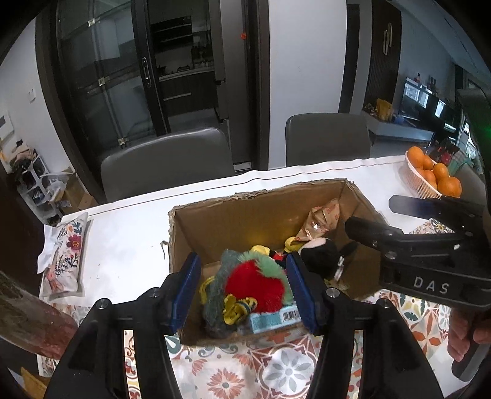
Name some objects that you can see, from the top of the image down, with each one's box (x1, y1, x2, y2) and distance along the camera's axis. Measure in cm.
gray chair: [285, 113, 371, 166]; 51.5 cm
gray chair: [101, 128, 234, 202]; 44.9 cm
brown cardboard box: [169, 179, 385, 345]; 24.3 cm
brown snack bag: [295, 199, 340, 242]; 22.7 cm
black plush toy: [299, 238, 358, 281]; 20.8 cm
red green plush toy: [225, 250, 293, 313]; 20.2 cm

